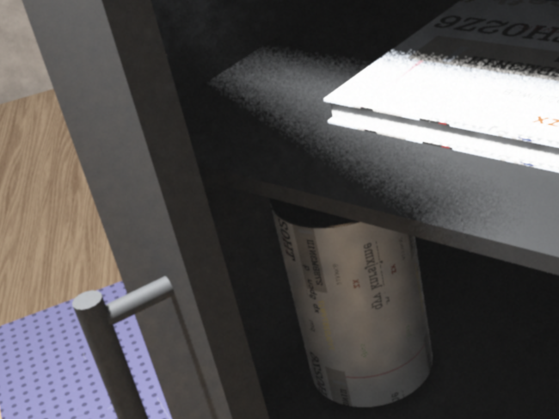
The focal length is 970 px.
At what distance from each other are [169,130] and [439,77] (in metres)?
0.13

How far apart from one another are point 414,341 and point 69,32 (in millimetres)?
244

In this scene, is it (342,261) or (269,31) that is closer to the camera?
(342,261)

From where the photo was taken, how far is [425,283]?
58.0 centimetres

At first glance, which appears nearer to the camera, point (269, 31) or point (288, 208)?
point (288, 208)

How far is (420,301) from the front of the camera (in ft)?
1.59

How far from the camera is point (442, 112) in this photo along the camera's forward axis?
0.36 metres

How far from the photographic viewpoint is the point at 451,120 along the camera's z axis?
13.93 inches

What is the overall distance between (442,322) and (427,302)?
0.02 metres

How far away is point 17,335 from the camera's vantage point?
3.075 ft

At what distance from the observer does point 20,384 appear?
87.4 cm

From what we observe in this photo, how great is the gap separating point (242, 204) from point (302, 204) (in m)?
0.14

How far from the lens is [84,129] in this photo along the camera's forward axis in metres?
0.38

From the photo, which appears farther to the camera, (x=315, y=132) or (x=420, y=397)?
(x=420, y=397)

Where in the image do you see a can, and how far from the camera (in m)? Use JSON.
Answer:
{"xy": [356, 305], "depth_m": 0.460}

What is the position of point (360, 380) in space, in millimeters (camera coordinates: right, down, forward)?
(41, 86, 486)

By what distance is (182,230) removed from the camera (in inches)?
12.57

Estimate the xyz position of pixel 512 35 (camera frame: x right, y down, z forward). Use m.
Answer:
(0.098, -0.073, 0.405)
